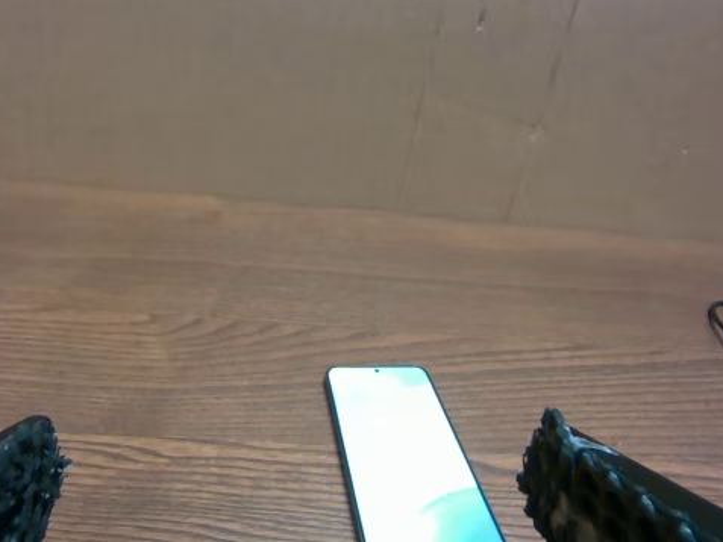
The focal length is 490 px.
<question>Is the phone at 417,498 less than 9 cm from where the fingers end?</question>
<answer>nope</answer>
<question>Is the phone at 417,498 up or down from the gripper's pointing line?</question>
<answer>down</answer>
